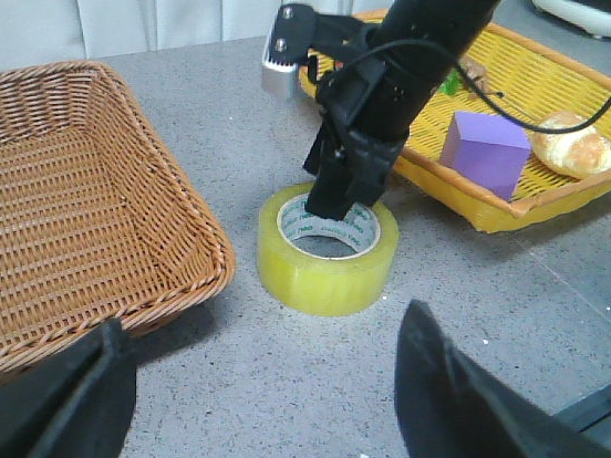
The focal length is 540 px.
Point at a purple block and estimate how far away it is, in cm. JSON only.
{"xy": [486, 153], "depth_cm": 47.5}
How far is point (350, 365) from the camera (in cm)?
38.8
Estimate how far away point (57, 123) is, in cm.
55.3
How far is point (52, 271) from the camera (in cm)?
41.5
